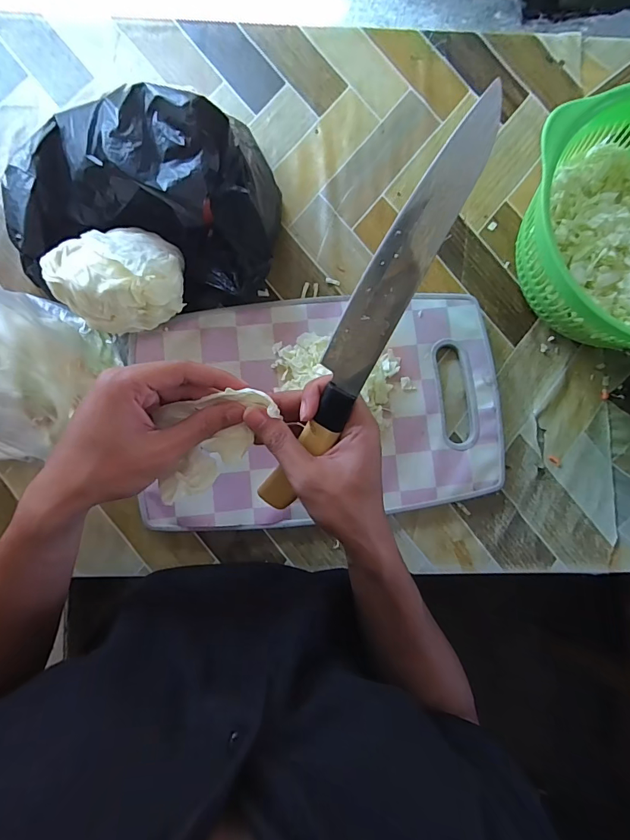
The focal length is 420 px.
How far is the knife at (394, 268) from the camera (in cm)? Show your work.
Edge pixels: (498, 81), (271, 507)
True size parallel to the image plane ~ 31.1 cm
Size in the image = sqrt((498 - 271)**2 + (507 - 81)**2) = 483 px
Depth = focal length * true size / size in the image = 420 * 31.1 / 483 = 27.0 cm
